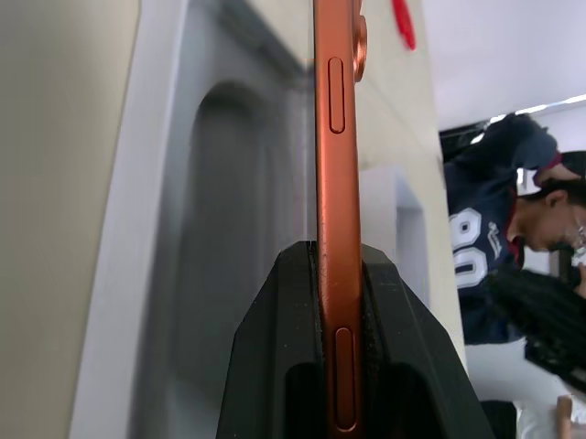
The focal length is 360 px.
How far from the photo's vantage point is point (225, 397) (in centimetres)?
5.5

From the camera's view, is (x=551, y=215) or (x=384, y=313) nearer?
(x=384, y=313)

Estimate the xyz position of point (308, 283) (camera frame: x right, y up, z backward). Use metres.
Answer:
(0.003, -0.012, -0.071)

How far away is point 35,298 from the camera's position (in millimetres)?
81

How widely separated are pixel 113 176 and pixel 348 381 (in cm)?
8.1

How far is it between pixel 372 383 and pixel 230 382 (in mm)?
24

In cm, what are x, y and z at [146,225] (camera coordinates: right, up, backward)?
(-3.9, -0.1, -9.5)

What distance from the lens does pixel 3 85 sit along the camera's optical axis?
3.19 inches

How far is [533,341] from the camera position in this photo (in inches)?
7.97

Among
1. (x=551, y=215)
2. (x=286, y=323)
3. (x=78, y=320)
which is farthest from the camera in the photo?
(x=551, y=215)

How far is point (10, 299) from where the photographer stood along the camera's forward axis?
0.08 m

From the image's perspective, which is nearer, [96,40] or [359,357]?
[359,357]

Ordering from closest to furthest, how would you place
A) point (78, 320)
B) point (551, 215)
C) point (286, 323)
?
point (286, 323) → point (78, 320) → point (551, 215)

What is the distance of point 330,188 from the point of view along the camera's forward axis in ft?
0.24

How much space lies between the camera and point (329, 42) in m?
0.08

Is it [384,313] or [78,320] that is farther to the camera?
[78,320]

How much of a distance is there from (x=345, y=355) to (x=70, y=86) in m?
0.10

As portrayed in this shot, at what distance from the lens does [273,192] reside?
0.528ft

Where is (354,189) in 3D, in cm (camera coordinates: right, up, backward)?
(1.2, 0.6, -7.3)

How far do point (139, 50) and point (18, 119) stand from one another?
0.143ft

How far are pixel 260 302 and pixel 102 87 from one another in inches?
3.10

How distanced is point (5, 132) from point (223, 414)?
78mm

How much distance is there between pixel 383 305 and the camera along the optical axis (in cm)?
6.6
